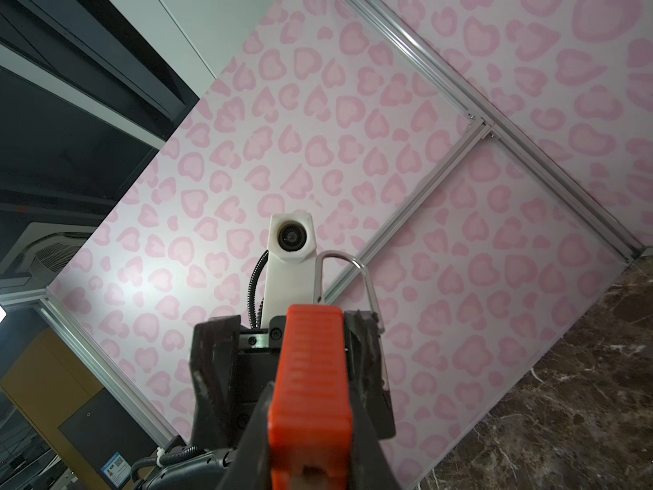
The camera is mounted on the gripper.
Operator: More than 40 centimeters between the camera and the spot at pixel (482,183)?
A. No
B. Yes
Robot: B.
Operator: More than 40 centimeters between the camera and the spot at pixel (160,248)?
A. No
B. Yes
Robot: B.
Operator: More than 160 centimeters between the camera and the spot at pixel (166,437)?
A. No
B. Yes
Robot: A.
Operator: More than 110 centimeters between the camera and the spot at pixel (142,455)?
A. Yes
B. No
Robot: B.
Operator: More than 200 centimeters between the camera and the spot at pixel (470,201)?
A. Yes
B. No
Robot: B.
